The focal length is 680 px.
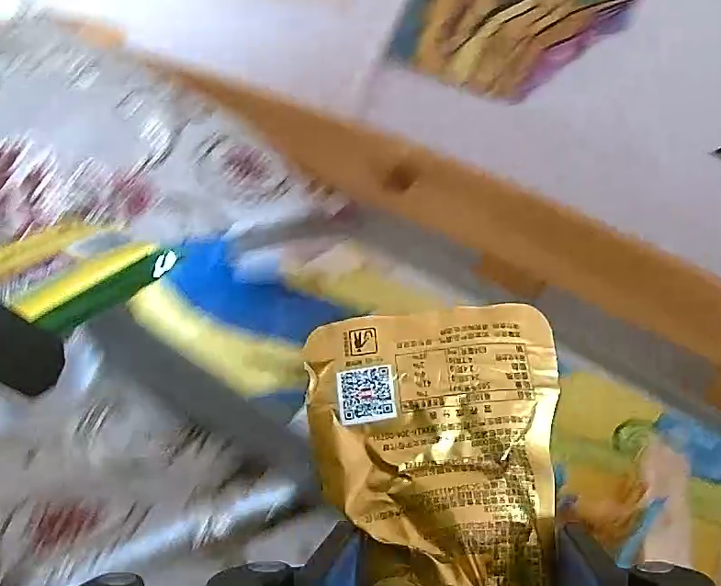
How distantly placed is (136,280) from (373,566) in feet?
0.404

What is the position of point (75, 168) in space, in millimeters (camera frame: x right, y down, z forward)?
(-182, -82, 408)

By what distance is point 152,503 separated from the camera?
0.879ft

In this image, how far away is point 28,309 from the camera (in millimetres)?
173

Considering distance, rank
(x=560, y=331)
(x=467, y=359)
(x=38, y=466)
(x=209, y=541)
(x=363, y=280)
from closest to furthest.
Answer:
(x=467, y=359), (x=209, y=541), (x=38, y=466), (x=560, y=331), (x=363, y=280)

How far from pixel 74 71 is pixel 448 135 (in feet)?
1.002

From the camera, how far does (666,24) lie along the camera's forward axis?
480 mm

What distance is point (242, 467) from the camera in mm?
304

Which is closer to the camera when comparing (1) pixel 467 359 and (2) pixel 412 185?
(1) pixel 467 359

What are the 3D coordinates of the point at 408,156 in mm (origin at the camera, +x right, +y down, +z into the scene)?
(34, -103, 513)

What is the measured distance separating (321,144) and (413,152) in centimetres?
7.7

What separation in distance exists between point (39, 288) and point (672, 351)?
39.9 cm

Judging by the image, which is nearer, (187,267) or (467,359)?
(467,359)

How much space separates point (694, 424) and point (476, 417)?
34.4 cm

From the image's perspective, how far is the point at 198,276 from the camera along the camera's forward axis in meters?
0.401

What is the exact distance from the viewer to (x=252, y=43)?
641 mm

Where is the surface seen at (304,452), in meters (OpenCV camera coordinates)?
(-0.023, 0.063, 0.271)

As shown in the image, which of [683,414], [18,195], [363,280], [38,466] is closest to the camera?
[38,466]

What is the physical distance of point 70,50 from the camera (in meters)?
0.474

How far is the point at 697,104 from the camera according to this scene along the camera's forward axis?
47.6 cm

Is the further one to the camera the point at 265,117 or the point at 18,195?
the point at 265,117

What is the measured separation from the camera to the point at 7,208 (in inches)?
14.75
